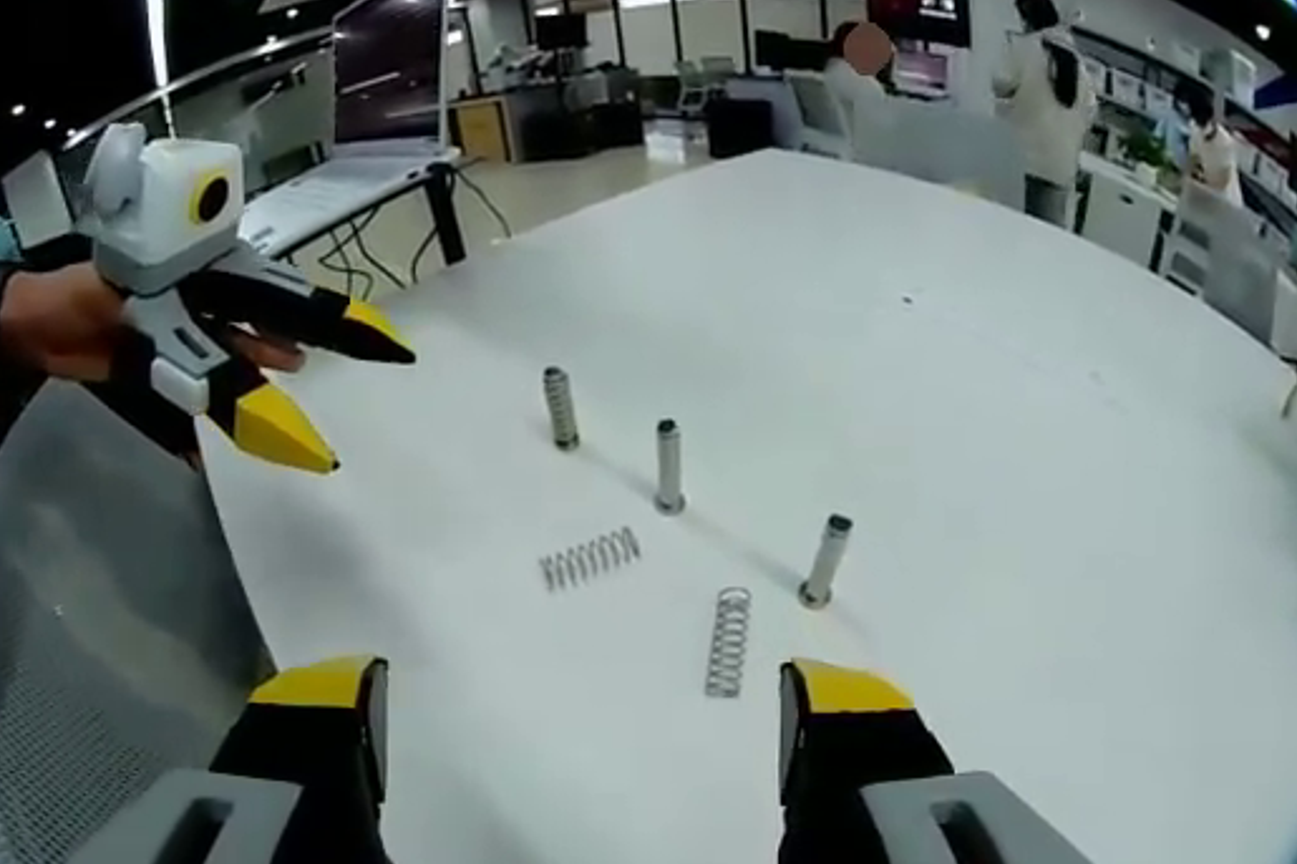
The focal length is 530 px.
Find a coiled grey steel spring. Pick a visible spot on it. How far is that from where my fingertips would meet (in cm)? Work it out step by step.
Where the fingertips would meet: at (586, 680), depth ≈ 12.5 cm
Coiled grey steel spring: at (583, 562), depth ≈ 28.0 cm
Ahead = object depth - fingertip depth = 28.0 - 12.5 = 15.5 cm
Right of the fingertips ≈ 0.2 cm
Down from the fingertips ≈ 0.5 cm
Straight-line distance = sqrt(ahead^2 + right^2 + down^2) = sqrt(15.5^2 + 0.2^2 + 0.5^2) = 15.5 cm
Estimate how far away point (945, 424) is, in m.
0.31
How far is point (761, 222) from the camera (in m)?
0.63
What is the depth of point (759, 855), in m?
0.15
